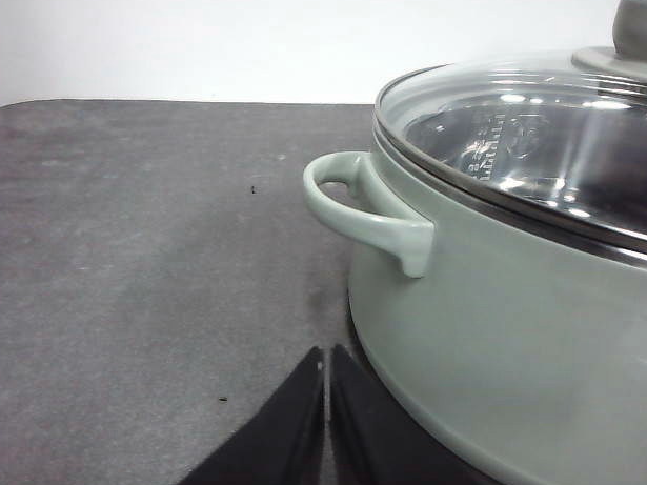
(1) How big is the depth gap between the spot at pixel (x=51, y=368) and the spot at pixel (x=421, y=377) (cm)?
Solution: 6.9
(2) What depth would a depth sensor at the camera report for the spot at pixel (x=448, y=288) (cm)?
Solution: 17.9
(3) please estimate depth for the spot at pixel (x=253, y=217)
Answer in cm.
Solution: 43.1
